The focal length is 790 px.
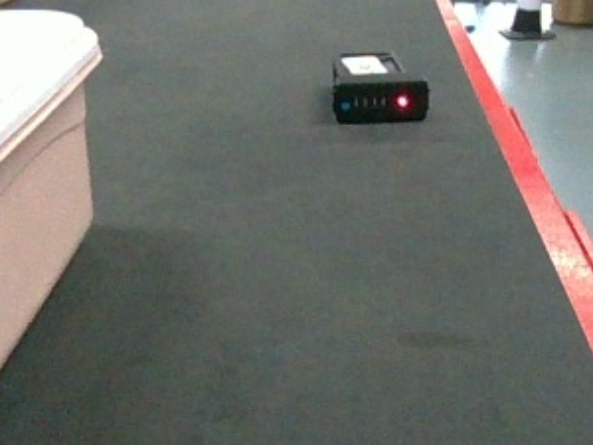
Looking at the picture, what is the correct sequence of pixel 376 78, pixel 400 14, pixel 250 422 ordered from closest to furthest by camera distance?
pixel 250 422, pixel 376 78, pixel 400 14

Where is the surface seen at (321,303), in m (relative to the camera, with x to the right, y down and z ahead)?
(0.017, 0.055, 0.528)

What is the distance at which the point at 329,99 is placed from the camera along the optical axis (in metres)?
0.919

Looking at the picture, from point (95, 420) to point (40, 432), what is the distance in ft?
0.095

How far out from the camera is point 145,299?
537 millimetres

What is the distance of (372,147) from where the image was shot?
0.789 meters

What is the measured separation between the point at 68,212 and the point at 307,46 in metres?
0.656

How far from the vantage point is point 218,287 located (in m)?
0.549

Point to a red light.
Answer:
(402, 101)

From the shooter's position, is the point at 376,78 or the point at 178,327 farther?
the point at 376,78

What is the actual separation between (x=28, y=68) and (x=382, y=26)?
2.760 ft

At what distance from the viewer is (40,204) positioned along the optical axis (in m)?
0.483

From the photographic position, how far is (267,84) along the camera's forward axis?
0.976 meters

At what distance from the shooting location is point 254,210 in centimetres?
66.0

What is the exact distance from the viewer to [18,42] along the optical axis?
1.671 feet

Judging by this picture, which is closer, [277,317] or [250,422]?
[250,422]

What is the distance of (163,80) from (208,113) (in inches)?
5.75

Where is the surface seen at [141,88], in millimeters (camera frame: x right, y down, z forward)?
(-184, -158, 967)
